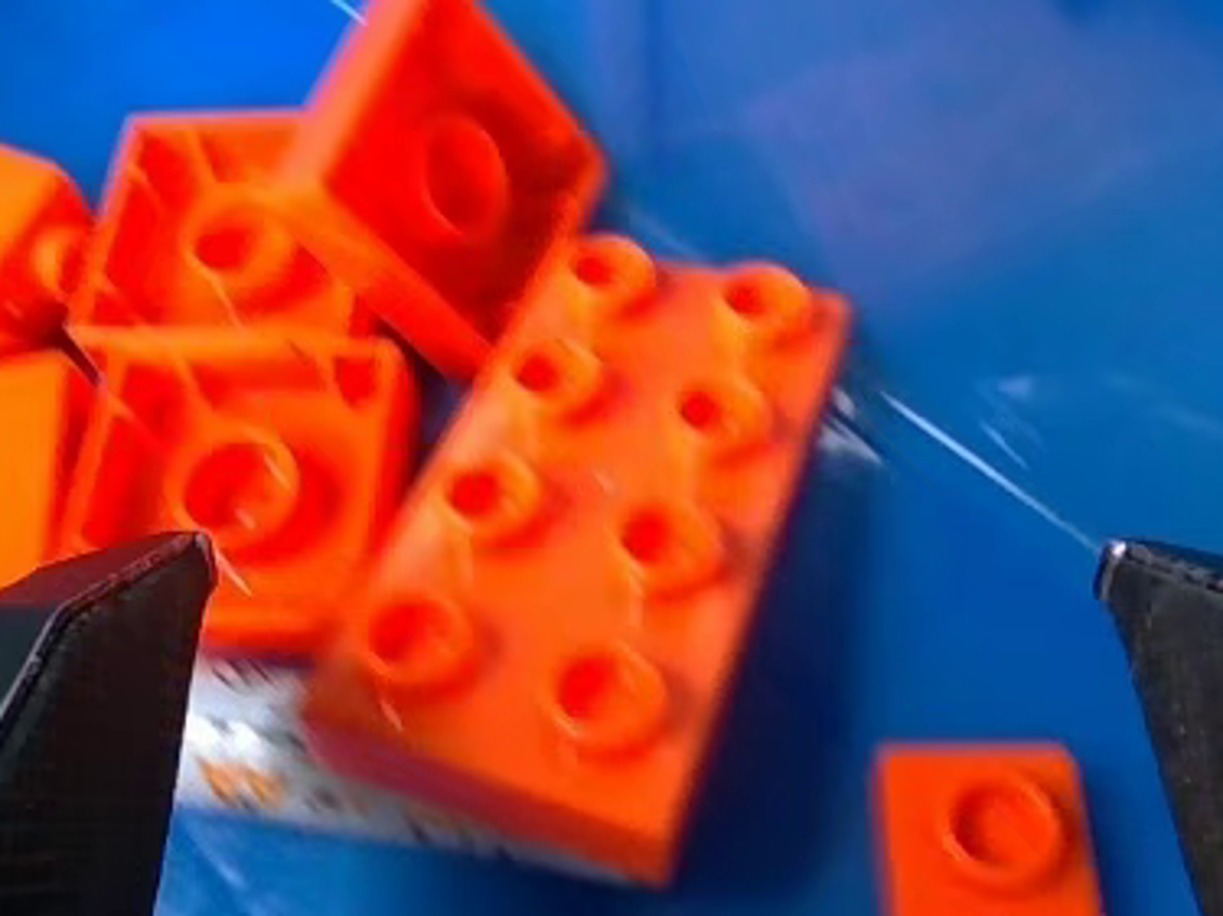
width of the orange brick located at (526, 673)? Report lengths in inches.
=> approx. 1.2 in
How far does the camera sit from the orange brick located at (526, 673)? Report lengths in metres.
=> approx. 0.105 m
